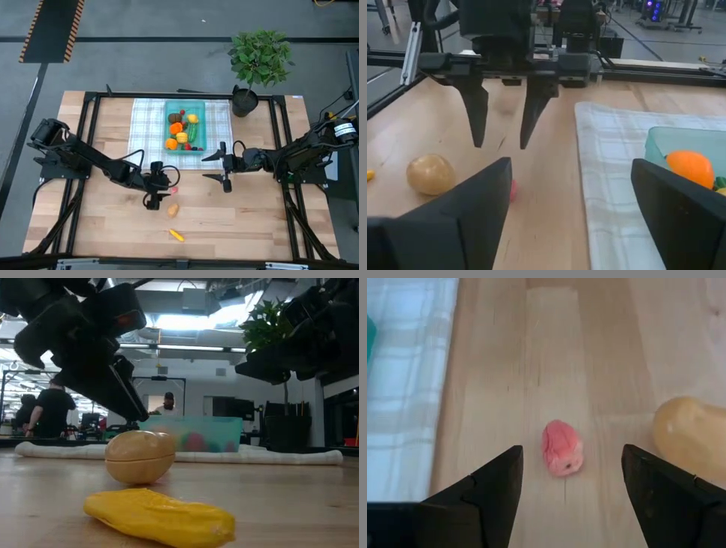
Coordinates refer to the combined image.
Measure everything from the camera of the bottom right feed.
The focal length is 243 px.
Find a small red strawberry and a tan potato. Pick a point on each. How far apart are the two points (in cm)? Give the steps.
Small red strawberry: at (561, 450), depth ≈ 14.4 cm
Tan potato: at (706, 437), depth ≈ 12.7 cm
Gap in the image plane ≈ 7.6 cm
Depth gap = 14.4 - 12.7 = 1.7 cm
Straight-line distance = sqrt(gap in the image plane^2 + depth gap^2) = sqrt(7.6^2 + 1.7^2) = 7.8 cm
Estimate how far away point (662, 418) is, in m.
0.139
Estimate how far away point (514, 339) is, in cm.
20.4
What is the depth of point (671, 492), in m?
0.066
